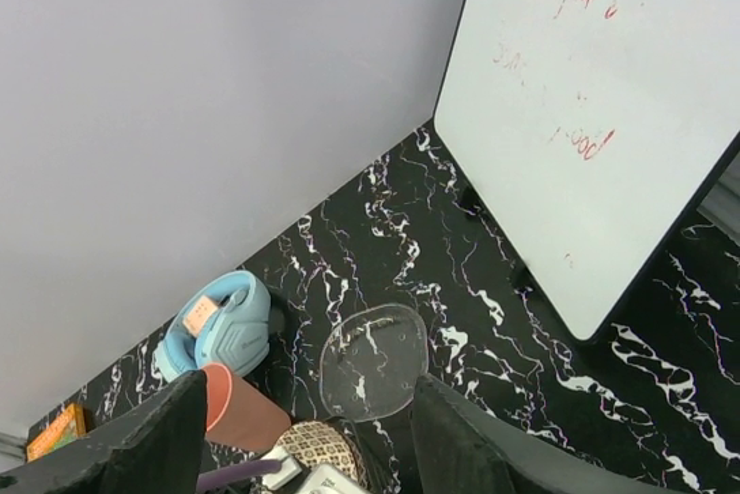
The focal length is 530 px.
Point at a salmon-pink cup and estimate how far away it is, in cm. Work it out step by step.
Position in the image: (245, 421)
Edge pixels: (212, 441), (253, 388)
Size in pixels = √((253 - 212)² + (441 - 388)²) = 67 px
True size ≈ 7.4 cm
Distance = focal length × true size / size in pixels = 530 × 7.4 / 67 = 58.5 cm
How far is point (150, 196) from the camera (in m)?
0.774
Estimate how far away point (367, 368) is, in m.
0.646
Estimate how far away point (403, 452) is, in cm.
56.8
